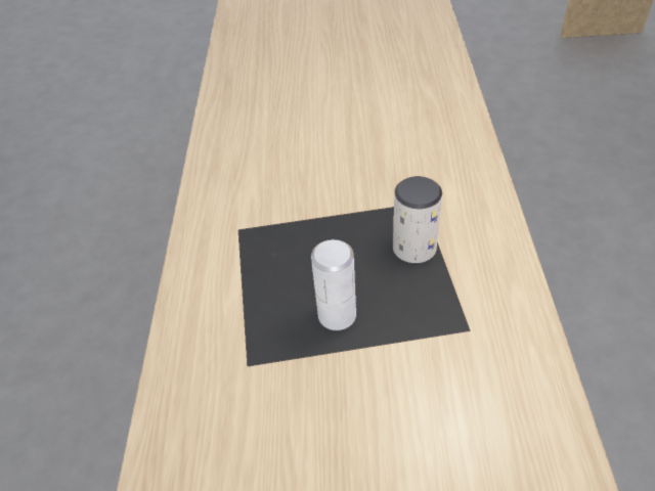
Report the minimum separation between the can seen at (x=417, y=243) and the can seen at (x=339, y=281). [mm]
111
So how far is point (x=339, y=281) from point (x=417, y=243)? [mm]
171
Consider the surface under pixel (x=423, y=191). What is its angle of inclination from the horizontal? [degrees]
0
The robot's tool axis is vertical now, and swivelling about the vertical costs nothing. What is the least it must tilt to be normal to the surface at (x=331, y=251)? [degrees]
0
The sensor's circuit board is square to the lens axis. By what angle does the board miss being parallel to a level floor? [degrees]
42
